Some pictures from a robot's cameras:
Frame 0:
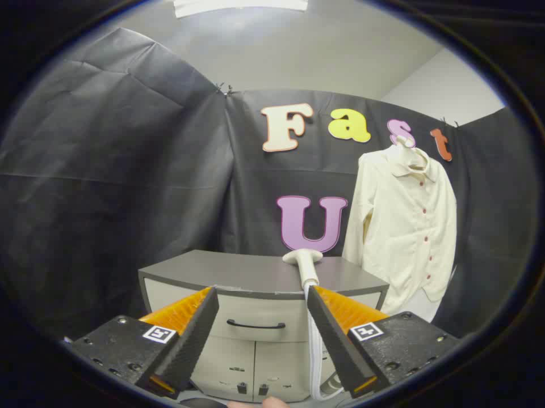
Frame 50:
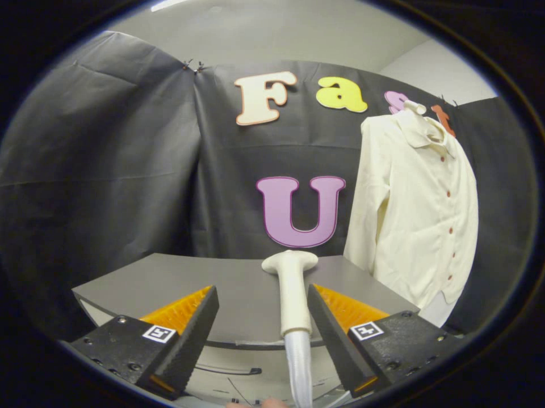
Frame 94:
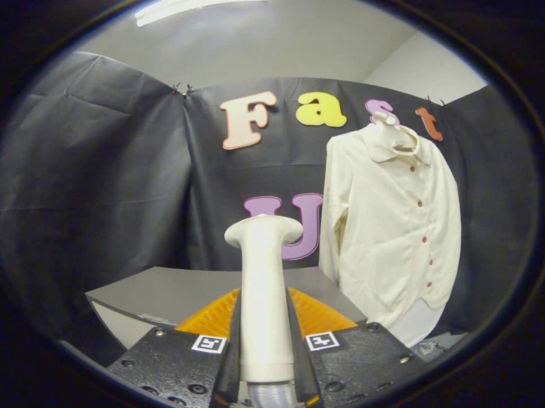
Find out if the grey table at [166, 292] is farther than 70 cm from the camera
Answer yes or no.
No
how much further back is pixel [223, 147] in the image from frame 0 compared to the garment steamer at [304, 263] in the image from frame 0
43 cm
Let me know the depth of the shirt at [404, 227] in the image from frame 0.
43 cm
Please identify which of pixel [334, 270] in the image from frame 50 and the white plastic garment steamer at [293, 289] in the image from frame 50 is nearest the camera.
The white plastic garment steamer at [293, 289] in the image from frame 50
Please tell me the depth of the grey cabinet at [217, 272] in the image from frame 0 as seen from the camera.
38 cm
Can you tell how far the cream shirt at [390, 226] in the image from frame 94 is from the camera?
34 cm
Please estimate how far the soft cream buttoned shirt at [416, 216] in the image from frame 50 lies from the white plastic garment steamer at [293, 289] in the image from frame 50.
29 cm
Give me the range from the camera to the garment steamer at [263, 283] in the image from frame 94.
12 cm
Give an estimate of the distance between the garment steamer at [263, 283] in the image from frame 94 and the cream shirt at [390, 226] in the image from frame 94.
34 cm
